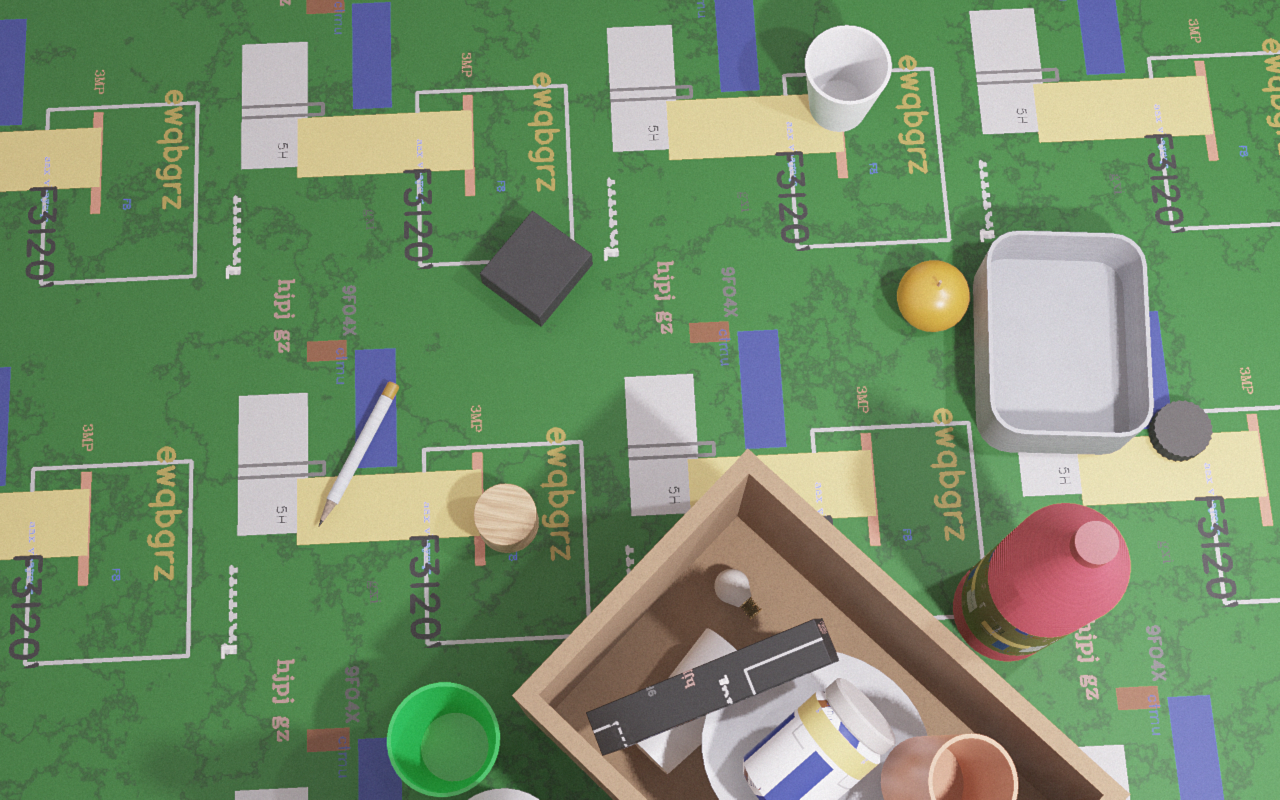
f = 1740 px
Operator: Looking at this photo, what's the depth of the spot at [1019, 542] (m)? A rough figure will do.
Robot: Around 1.3 metres.
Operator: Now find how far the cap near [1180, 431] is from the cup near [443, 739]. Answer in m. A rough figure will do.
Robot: Around 0.7 metres.
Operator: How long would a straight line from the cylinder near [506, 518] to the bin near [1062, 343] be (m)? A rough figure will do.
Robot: Around 0.5 metres.
